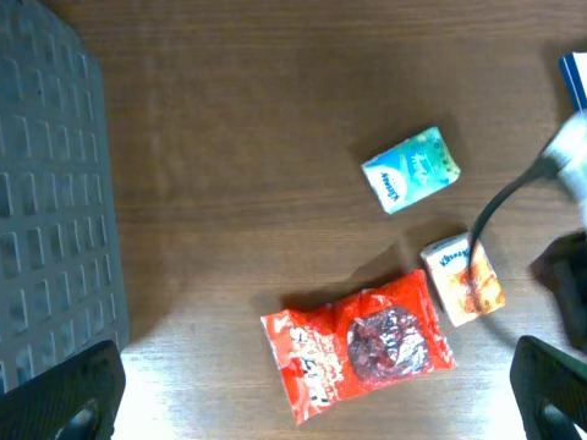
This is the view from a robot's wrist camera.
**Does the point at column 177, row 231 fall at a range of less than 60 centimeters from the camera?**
Yes.

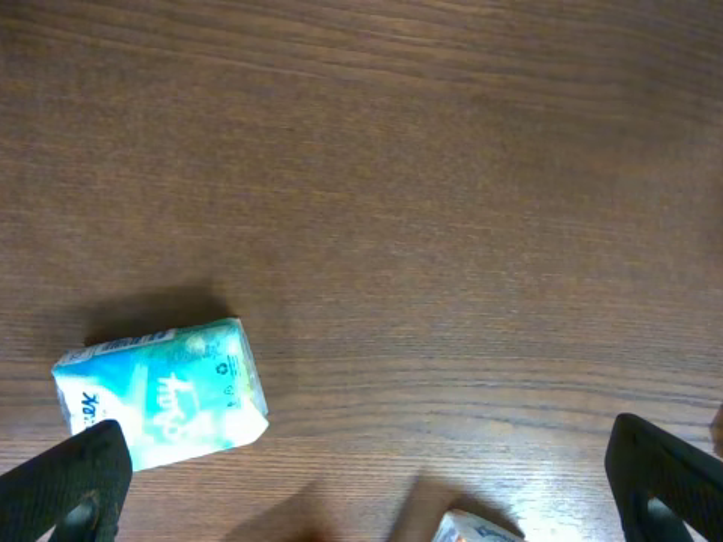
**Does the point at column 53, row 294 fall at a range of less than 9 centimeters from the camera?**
No.

